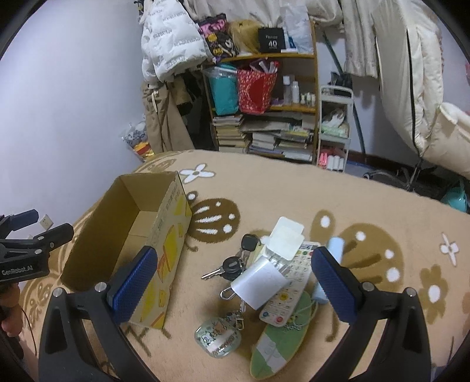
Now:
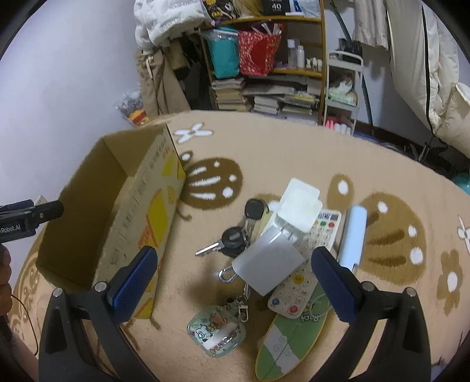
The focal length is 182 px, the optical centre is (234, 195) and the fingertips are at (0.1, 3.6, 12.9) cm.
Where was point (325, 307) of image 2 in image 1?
[306, 318]
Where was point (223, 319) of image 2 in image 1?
[223, 327]
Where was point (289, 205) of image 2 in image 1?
[276, 239]
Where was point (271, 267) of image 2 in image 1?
[261, 286]
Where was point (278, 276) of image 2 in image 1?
[267, 294]
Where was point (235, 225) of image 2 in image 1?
[233, 255]
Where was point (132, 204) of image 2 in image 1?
[154, 237]
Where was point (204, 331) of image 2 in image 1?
[208, 336]
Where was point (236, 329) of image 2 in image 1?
[233, 334]
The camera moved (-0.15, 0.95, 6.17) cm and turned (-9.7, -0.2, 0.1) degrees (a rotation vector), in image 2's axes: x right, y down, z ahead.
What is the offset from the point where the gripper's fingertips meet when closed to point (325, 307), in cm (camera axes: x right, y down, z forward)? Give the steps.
In image 1: (306, 318)
Lens distortion: too large to triangulate
Depth by eye: about 15.5 cm
Right of the camera: about 10.2 cm
Down from the camera: about 12.5 cm
From the fingertips = (right, down, depth) - fingertips = (10.2, 12.5, 15.5) - (0.1, 3.6, 12.9) = (10.1, 8.9, 2.6) cm
Is that point where the fingertips would close? no
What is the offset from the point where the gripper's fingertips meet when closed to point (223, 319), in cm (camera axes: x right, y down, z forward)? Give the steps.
In image 1: (223, 327)
Lens distortion: too large to triangulate
Depth by eye: about 15.3 cm
Right of the camera: about -1.1 cm
Down from the camera: about 12.6 cm
From the fingertips = (right, down, depth) - fingertips = (-1.1, 12.6, 15.3) - (0.1, 3.6, 12.9) = (-1.2, 9.0, 2.4) cm
Is that point where the fingertips would close? no
